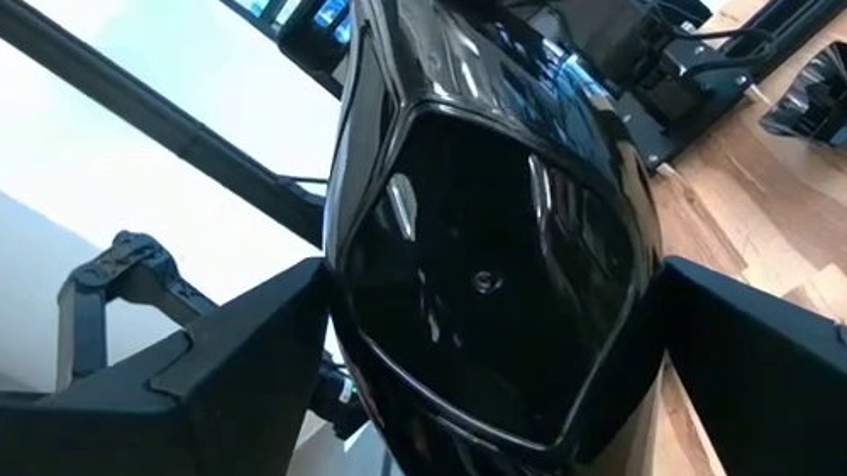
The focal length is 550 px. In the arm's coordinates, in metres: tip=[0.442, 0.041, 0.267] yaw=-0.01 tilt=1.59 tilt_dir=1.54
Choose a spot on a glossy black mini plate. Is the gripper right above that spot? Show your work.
Glossy black mini plate: pixel (481, 217)
Going straight down, the gripper lands at: (502, 276)
Offset right in the picture: about 0.012 m, ignoring height (the point only appears left of the landing spot because of the viewpoint)
Offset up in the picture: about -0.016 m, ignoring height (the point only appears above the landing spot because of the viewpoint)
Picture right, in the arm's axes = (cos(yaw), sin(yaw)) = (cos(-0.01), sin(-0.01)) = (1.000, -0.010)
Picture up, in the arm's axes = (-sin(yaw), cos(yaw)) = (0.010, 1.000)
Move = offset right * picture right + offset up * picture up = 0.012 * (1.000, -0.010) + (-0.016) * (0.010, 1.000) = (0.012, -0.016) m
Goal = tip + move = (0.442, 0.041) + (0.012, -0.016) = (0.454, 0.025) m
Distance to move = sqrt(0.012^2 + (-0.016)^2) = 0.02000 m
Lined up (within 0.02 m)? 0.02000 >= 0.02, so no
